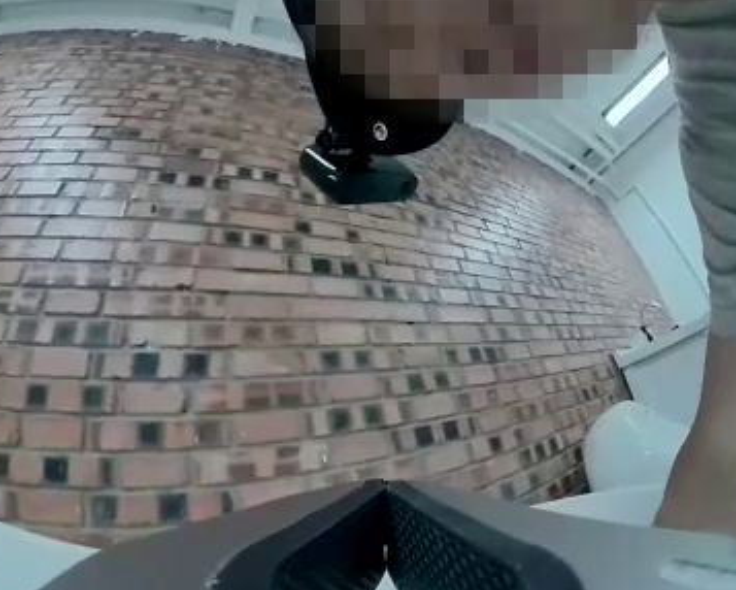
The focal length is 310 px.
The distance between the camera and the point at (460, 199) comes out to 121.7 cm.
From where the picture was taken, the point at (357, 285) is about 76.0 cm away.
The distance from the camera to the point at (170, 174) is 70.0 cm.
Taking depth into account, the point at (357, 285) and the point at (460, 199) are 71.1 cm apart.
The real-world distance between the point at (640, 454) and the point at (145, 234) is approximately 127.5 cm.
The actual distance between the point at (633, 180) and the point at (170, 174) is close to 356.9 cm.
